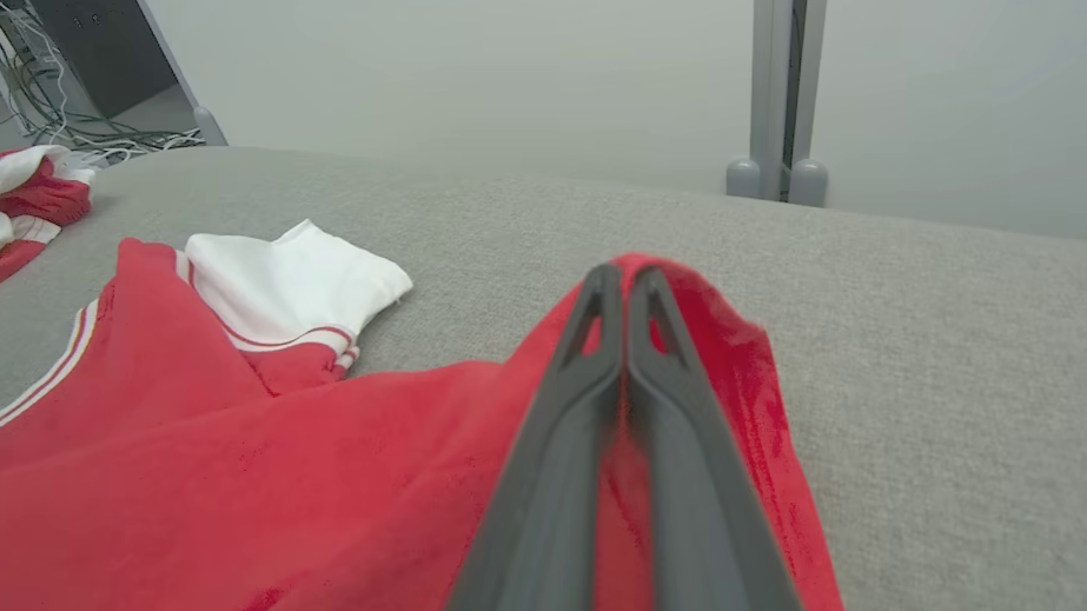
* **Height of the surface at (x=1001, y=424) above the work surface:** 0.0 centimeters
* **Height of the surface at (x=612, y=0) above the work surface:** 6.3 centimeters
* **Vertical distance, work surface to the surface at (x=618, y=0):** 6.3 centimeters
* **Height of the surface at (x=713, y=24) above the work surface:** 4.0 centimeters
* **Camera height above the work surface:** 17.6 centimeters
